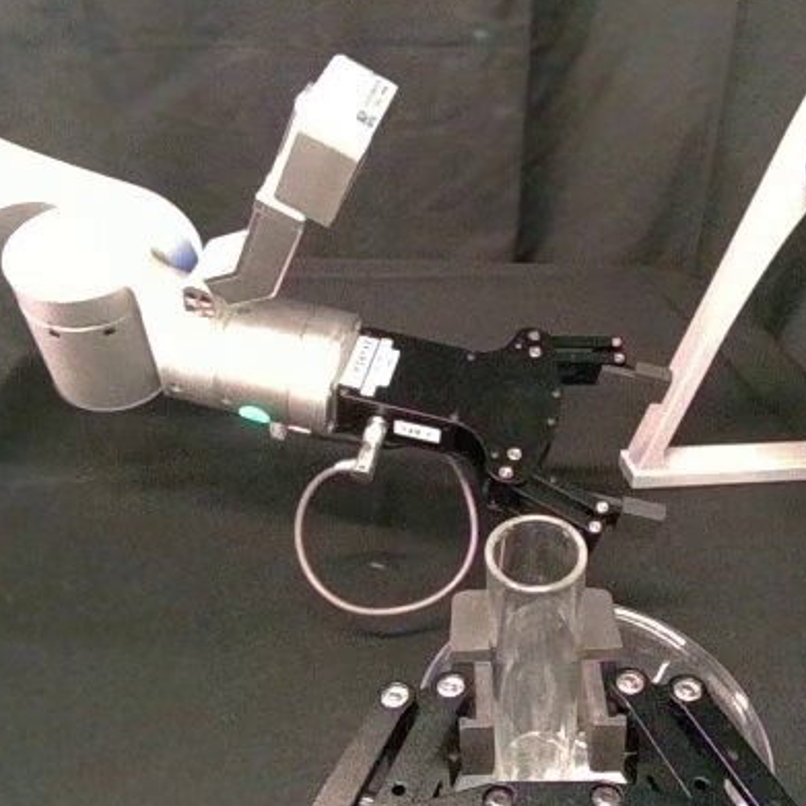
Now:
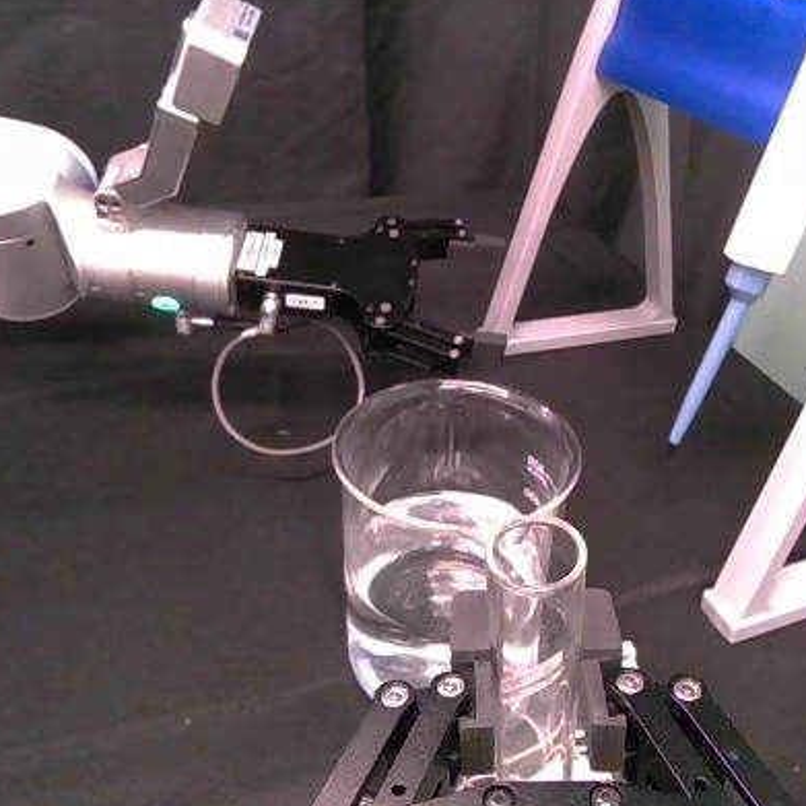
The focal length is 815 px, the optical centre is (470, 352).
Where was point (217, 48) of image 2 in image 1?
[332, 137]
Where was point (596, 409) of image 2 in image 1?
[761, 577]
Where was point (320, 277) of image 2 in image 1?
[439, 404]
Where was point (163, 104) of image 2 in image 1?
[264, 196]
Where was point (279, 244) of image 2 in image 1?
[395, 354]
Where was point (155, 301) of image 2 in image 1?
[243, 411]
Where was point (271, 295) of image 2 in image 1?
[376, 420]
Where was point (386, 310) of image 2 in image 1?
[515, 457]
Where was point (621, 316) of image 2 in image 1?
[796, 450]
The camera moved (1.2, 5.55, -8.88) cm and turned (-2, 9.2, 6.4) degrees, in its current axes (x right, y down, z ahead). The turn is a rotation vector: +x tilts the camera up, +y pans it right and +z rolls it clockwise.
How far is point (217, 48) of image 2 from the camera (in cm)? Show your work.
Same point in image 1: (332, 137)
Lens distortion: small
Without the rotation = (332, 137) rotated by (2, -9.2, -6.4) degrees = (164, 121)
Shift in y = 121 - 48 = 73 px
Pixels from centre = 121 - 352 = -231 px
Depth = (focal length × move down - pixels from centre × move ahead) / shift = (815 × 5.55 - (-231) × (-8.88)) / 73 = (4523.25 - 2051.28) / 73 = 2471.97 / 73 = 33.9 cm
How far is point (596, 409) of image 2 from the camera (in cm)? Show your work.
Same point in image 1: (761, 577)
Lens distortion: small
Without the rotation = (761, 577) rotated by (2, -9.2, -6.4) degrees = (639, 513)
Shift in y = 513 - 409 = 104 px
Pixels from centre = 513 - 352 = 161 px
Depth = (focal length × move down - pixels from centre × move ahead) / shift = (815 × 5.55 - 161 × (-8.88)) / 104 = (4523.25 - (-1429.68)) / 104 = 5952.93 / 104 = 57.2 cm
